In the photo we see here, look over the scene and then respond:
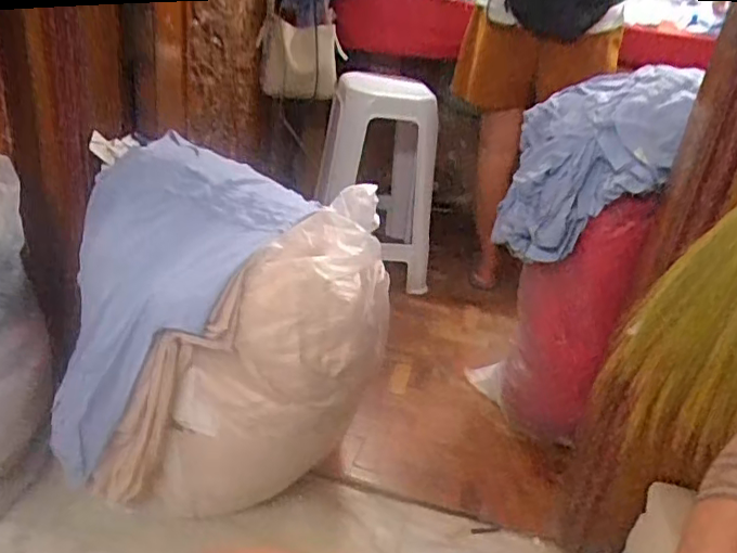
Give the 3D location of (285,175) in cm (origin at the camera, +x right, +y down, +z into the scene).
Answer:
(-31.1, -38.0, 236.5)

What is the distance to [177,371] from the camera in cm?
99.7

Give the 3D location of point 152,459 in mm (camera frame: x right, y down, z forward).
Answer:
(-362, 306, 1057)

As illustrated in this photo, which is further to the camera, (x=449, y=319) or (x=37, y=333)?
(x=449, y=319)

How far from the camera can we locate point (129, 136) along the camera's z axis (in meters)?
1.107

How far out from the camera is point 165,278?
103.6 cm

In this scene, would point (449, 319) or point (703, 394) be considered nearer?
point (703, 394)

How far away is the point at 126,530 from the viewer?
112.4cm

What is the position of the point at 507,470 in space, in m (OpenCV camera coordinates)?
(0.294, 0.409, 1.334)

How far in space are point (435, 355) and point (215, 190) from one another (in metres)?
0.835

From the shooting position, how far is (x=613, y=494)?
1.104 meters

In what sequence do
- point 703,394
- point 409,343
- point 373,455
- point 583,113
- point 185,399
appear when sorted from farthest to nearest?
point 409,343 > point 373,455 > point 583,113 > point 185,399 > point 703,394

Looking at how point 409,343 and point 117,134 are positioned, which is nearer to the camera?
point 117,134

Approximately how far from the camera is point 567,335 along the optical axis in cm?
131.5

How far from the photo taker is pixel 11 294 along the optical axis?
3.272 feet

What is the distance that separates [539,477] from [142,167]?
3.205 feet

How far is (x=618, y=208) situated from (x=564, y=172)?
114 millimetres

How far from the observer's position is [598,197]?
3.448ft

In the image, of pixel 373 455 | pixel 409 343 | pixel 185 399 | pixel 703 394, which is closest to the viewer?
pixel 703 394

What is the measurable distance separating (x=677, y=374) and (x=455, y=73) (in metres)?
1.433

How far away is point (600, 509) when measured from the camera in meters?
1.125

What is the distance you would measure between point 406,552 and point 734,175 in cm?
83.3

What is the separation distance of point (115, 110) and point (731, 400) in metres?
1.057
